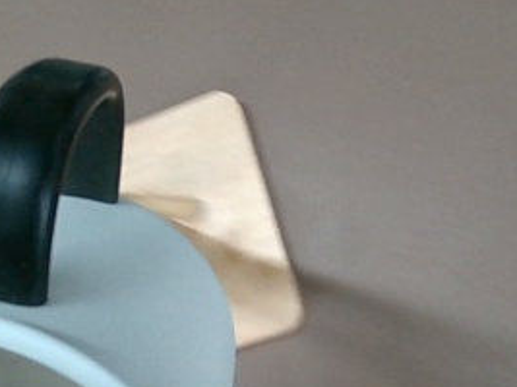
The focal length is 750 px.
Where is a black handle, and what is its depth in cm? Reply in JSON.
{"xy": [49, 140], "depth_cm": 12.6}
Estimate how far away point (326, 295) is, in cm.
45.9
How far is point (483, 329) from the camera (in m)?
0.433
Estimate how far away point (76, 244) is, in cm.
15.6
